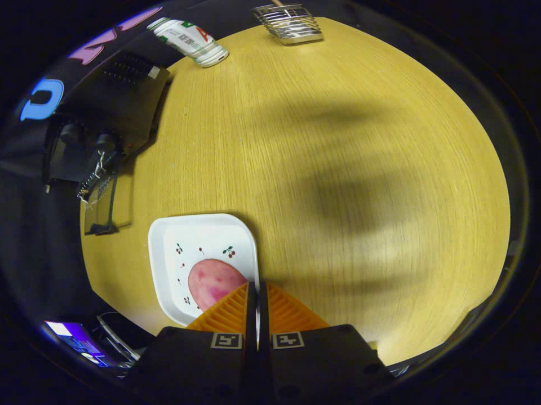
How much farther away does the point at x=176, y=214 sit than the point at x=190, y=331 (centimetres)? No need to be exact. Use a full sentence. Behind the point at x=190, y=331, at a greater camera distance, sits the point at x=176, y=214, by 15 centimetres.
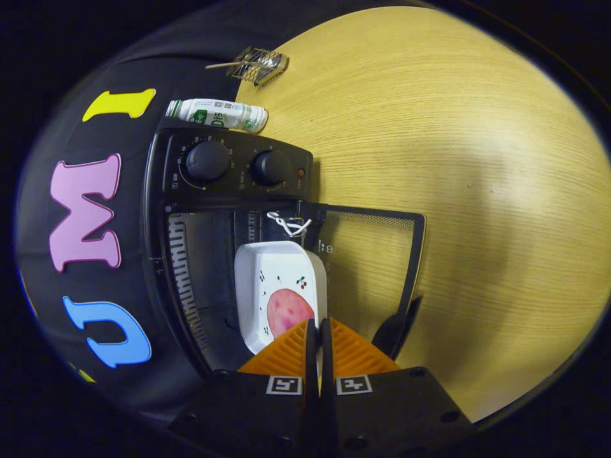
How much farther away does the bottle near x=217, y=114 sit than the wooden table near x=482, y=191 (centimetres)? No need to be exact. Use a full sentence. Behind the wooden table near x=482, y=191, at a greater camera distance, sits the bottle near x=217, y=114, by 16 centimetres.
